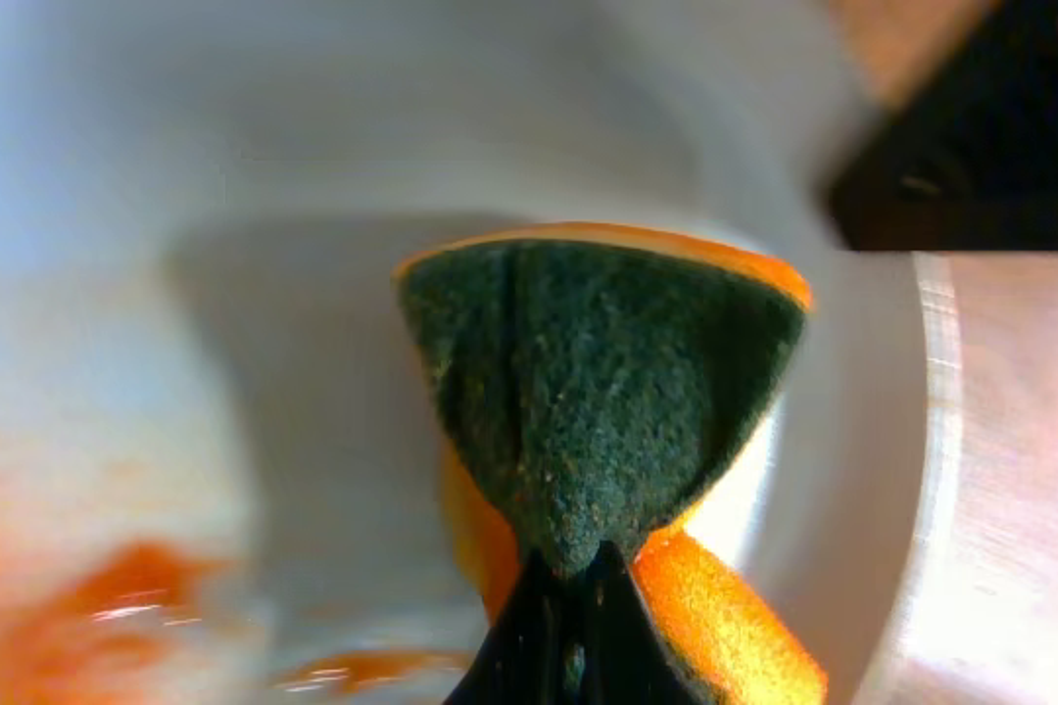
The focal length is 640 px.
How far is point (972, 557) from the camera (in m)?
0.199
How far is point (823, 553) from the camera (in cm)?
17.1
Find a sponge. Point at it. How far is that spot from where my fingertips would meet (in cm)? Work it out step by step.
Where the fingertips would meet: at (574, 579), depth ≈ 9.5 cm
Sponge: at (606, 333), depth ≈ 8.5 cm
Ahead = object depth - fingertip depth = 8.5 - 9.5 = -1.0 cm
Right of the fingertips ≈ 0.4 cm
Down from the fingertips ≈ -3.6 cm
Straight-line distance = √(ahead² + right² + down²) = √((-1.0)² + 0.4² + (-3.6)²) = 3.8 cm
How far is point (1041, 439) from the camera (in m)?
0.223
